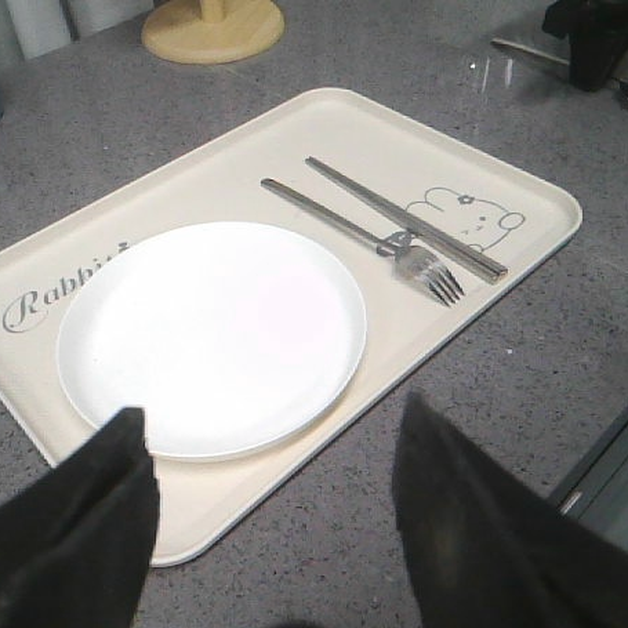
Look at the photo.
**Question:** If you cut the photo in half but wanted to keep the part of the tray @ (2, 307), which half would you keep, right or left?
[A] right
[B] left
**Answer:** [B] left

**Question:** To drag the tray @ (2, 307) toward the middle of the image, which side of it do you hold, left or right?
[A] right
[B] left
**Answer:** [A] right

